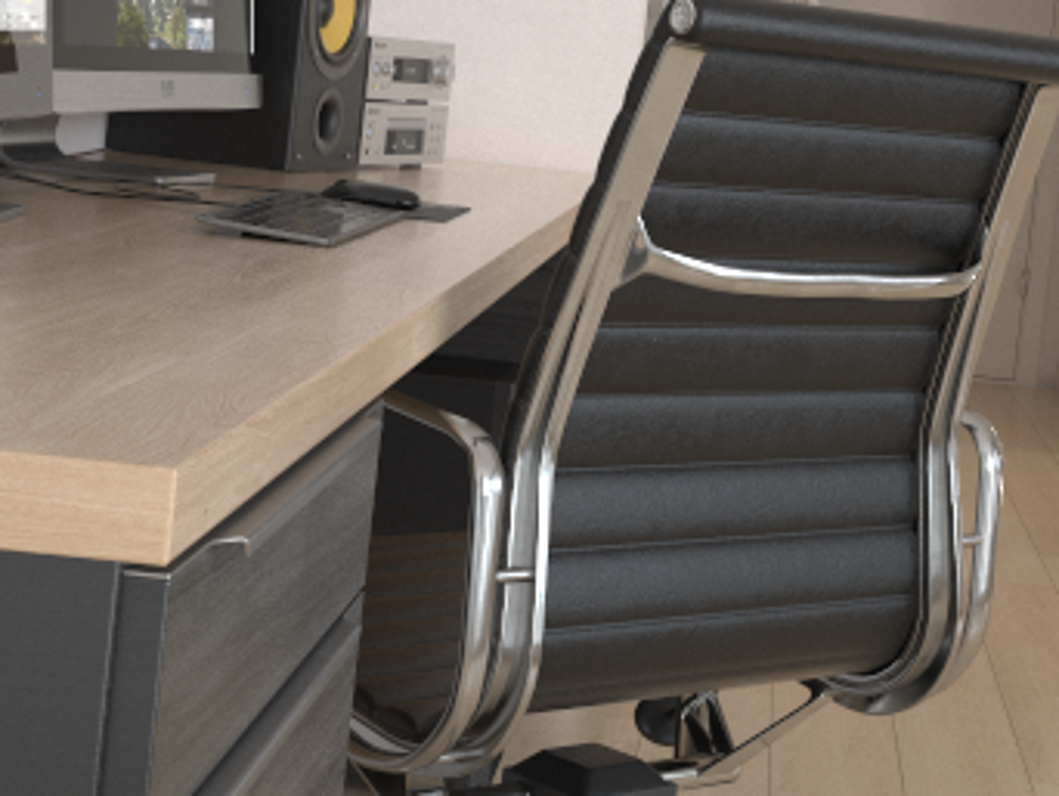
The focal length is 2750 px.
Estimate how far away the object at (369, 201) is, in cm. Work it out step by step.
Edges: (269, 197), (455, 219)
Physical span ≈ 19.8 cm
Span in the image = √((455 - 269)² + (219 - 197)²) = 187 px
Distance = focal length · physical span / span in the image = 2750 · 19.8 / 187 = 291.2 cm
